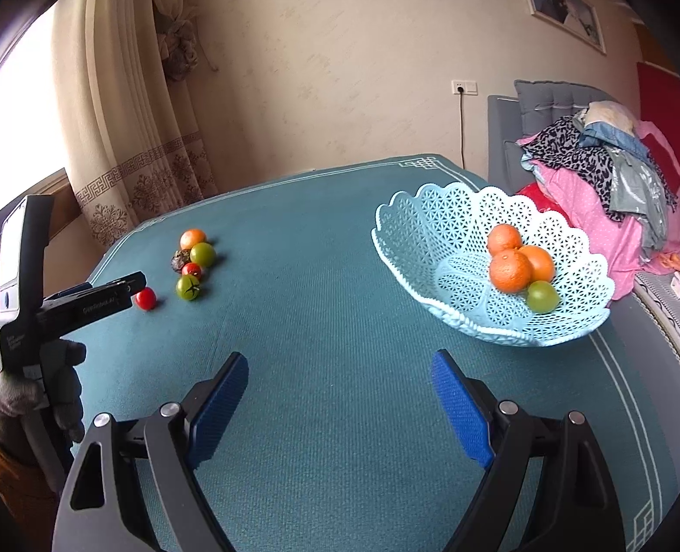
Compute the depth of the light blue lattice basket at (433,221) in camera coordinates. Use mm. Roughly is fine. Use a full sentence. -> The camera depth at the light blue lattice basket at (433,221) is 263 millimeters.
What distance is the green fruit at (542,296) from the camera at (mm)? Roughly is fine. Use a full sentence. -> The range from the camera to the green fruit at (542,296) is 166 millimeters.
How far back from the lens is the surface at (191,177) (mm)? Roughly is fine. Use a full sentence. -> The distance from the camera to the surface at (191,177) is 1015 millimeters.
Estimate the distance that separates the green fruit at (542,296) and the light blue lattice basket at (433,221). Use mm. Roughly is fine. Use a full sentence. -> Measured in 3D, the distance from the green fruit at (542,296) to the light blue lattice basket at (433,221) is 136 millimeters.
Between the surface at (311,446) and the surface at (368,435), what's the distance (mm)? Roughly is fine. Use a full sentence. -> The segment joining the surface at (311,446) and the surface at (368,435) has a length of 37 millimeters.
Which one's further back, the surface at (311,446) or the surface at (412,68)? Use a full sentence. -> Of the pair the surface at (311,446) and the surface at (412,68), the one farther out is the surface at (412,68).
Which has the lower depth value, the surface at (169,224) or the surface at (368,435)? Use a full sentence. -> Of the surface at (169,224) and the surface at (368,435), the camera is closer to the surface at (368,435).
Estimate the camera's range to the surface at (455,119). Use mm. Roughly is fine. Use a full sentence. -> The range from the camera to the surface at (455,119) is 1283 millimeters.
